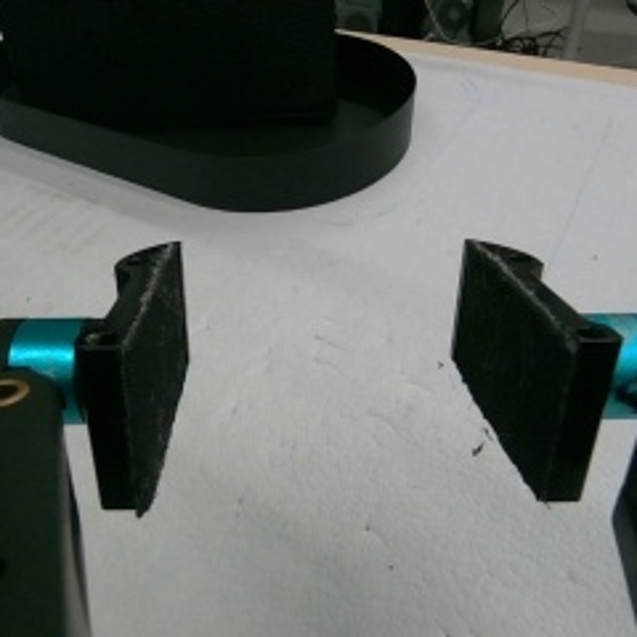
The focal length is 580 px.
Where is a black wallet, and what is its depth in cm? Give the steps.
Position in the image: (134, 65)
Opposite edges: (11, 65), (335, 65)
Size in pixels = 335 − 11 = 324 px
True size ≈ 18.5 cm
Depth = focal length × true size / size in pixels = 580 × 18.5 / 324 = 33.1 cm
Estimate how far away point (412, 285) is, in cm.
23.1
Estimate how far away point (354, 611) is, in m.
0.15
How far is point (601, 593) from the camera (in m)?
0.14
